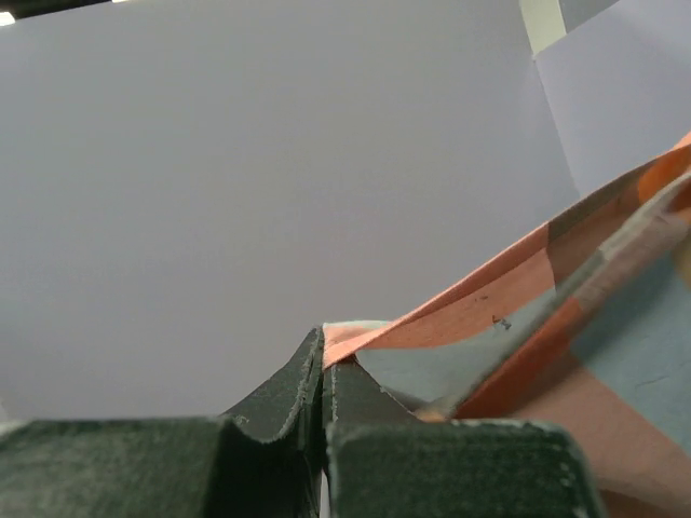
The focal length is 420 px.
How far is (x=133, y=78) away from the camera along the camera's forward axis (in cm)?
68.8

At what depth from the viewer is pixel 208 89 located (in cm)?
73.0

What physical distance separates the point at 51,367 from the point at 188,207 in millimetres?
326

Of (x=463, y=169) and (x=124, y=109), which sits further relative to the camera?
(x=463, y=169)

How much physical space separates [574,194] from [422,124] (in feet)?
1.44

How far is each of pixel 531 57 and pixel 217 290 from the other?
2.861ft

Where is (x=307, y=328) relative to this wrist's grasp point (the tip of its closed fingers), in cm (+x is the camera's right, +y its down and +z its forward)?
(-7.7, 9.9, 64.2)

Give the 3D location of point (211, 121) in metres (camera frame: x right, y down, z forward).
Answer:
(-0.247, -0.247, 0.732)

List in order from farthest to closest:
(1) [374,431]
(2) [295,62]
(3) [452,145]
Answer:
(3) [452,145], (2) [295,62], (1) [374,431]

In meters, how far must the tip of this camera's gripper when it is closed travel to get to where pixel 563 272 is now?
0.10

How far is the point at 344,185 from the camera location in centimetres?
81.7

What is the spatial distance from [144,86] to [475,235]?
0.70 metres

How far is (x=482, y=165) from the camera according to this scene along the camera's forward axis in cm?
92.3

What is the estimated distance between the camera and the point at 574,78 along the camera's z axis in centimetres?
89.5

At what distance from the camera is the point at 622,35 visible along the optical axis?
0.79 meters

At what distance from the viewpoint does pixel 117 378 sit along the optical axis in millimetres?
677

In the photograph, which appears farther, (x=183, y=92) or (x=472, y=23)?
(x=472, y=23)

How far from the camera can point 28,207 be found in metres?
0.64

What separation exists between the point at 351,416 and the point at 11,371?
76.6 centimetres

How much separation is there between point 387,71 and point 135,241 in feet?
1.88

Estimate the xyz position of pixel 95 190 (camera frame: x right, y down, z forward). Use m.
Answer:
(-0.414, -0.116, 0.672)

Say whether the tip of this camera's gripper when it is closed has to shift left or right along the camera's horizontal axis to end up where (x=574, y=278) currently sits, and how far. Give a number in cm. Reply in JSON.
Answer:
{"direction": "right", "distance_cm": 10.1}

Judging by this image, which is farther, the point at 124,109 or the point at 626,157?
the point at 626,157

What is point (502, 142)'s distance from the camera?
0.94 m

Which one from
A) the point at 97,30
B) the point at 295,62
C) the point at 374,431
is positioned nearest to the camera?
the point at 374,431

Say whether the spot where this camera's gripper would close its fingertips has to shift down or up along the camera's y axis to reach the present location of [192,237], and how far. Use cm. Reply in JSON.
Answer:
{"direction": "up", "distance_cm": 6.7}

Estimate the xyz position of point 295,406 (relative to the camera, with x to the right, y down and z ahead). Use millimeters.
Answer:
(-11, 28, 81)
